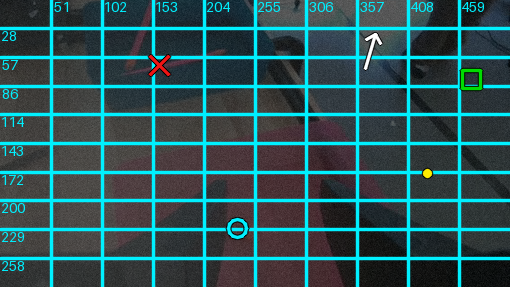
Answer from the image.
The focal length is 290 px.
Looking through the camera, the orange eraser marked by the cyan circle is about 32.4 cm away.
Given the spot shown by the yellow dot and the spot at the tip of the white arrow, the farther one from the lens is the spot at the tip of the white arrow.
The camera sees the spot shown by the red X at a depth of 46.8 cm.
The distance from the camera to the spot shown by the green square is 209.2 cm.
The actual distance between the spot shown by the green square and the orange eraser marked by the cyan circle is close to 242.4 cm.
